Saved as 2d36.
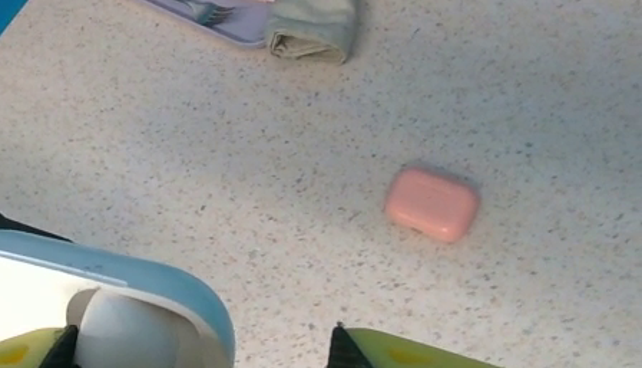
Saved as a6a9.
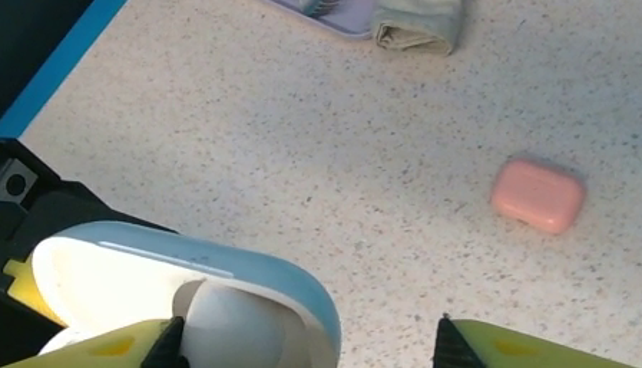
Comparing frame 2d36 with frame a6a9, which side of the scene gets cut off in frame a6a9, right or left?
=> Right.
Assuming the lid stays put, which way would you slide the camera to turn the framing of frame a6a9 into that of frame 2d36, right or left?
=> Right.
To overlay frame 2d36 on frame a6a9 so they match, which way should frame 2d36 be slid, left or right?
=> Right.
